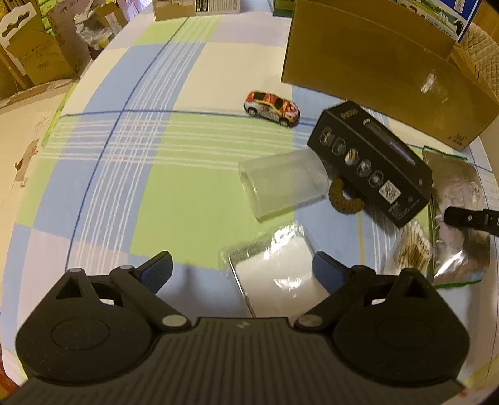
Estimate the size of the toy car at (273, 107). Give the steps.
Physical span ≈ 6.5 cm
Edge pixels: (245, 99), (300, 116)
Span in pixels = √((300 - 245)² + (116 - 99)²) = 58 px
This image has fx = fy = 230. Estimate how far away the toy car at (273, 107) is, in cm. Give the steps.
Depth = focal length × physical span / span in pixels = 230 × 6.5 / 58 = 25.8 cm
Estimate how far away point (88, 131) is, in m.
0.245
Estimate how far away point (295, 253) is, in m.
0.197
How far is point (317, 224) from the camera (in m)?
0.208
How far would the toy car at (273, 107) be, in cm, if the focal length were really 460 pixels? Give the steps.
Depth = focal length × physical span / span in pixels = 460 × 6.5 / 58 = 51.6 cm
